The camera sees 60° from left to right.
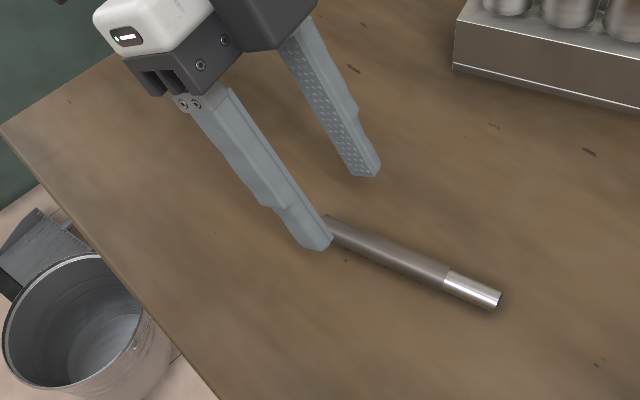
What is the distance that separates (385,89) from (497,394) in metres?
0.22

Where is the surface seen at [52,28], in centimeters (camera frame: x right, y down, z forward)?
(-67.1, -43.0, 138.8)

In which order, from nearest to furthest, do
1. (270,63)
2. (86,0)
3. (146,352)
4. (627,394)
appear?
(627,394) < (270,63) < (146,352) < (86,0)

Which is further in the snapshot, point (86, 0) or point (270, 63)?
point (86, 0)

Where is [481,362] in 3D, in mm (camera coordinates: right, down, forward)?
(83, 83, 284)

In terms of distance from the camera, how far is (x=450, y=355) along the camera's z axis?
28.8cm

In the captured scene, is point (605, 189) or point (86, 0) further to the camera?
point (86, 0)

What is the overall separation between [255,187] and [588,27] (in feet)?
0.80

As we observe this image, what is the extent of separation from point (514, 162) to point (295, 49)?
0.561 feet

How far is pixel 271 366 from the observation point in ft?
0.97

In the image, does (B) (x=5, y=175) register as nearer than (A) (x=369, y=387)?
No

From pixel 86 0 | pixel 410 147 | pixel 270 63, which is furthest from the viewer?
pixel 86 0

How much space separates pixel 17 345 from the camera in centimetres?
107.9

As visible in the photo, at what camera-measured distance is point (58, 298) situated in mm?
1181

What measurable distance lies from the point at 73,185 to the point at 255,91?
0.15m

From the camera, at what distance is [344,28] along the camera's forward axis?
1.470 ft

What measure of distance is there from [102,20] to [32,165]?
0.24 m

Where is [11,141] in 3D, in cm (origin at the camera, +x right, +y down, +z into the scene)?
(-23.5, -4.5, 42.1)

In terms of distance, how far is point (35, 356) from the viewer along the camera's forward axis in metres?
1.12

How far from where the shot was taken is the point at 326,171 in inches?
14.45

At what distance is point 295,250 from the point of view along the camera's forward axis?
0.34 m

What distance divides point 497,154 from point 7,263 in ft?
4.80

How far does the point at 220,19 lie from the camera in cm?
21.0
